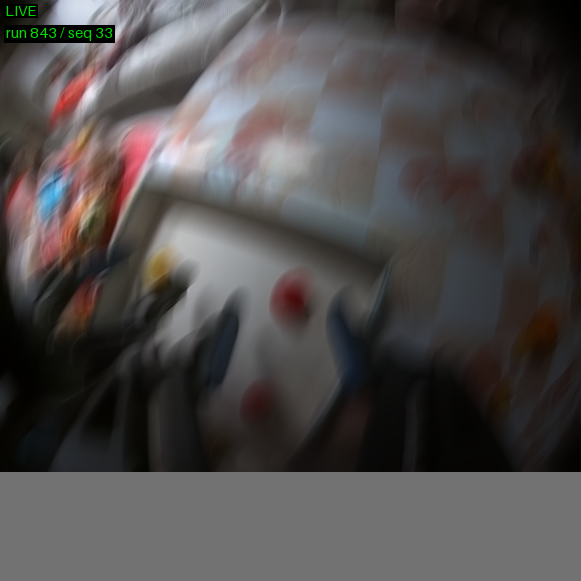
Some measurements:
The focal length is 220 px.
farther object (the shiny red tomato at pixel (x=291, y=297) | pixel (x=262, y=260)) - pixel (x=262, y=260)
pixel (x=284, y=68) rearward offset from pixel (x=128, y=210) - 5.2 centimeters
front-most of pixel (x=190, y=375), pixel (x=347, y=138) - pixel (x=190, y=375)
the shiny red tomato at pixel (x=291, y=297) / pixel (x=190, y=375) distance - 7.7 centimeters
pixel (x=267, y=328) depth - 14.6 centimeters
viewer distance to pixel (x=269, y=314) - 14.8 centimeters
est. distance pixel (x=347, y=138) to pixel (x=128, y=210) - 20.3 centimeters
